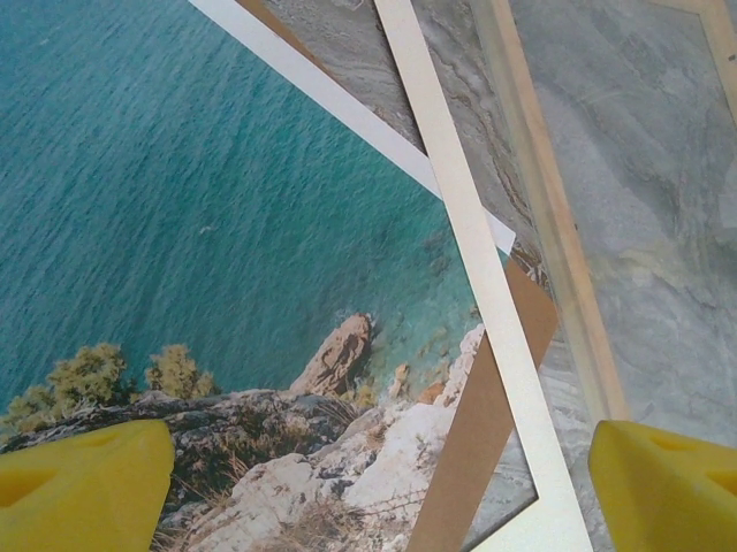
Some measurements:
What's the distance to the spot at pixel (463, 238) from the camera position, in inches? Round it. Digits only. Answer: 9
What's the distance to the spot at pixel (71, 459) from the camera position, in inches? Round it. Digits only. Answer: 3
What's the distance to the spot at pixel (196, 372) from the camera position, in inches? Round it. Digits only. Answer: 6
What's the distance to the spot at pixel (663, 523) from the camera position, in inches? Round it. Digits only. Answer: 3
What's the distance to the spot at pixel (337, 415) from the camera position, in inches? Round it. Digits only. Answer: 7
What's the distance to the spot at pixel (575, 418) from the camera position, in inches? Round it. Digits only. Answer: 10
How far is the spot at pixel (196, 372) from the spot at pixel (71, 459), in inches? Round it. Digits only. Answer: 4
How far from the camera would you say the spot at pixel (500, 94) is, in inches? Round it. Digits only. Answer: 11
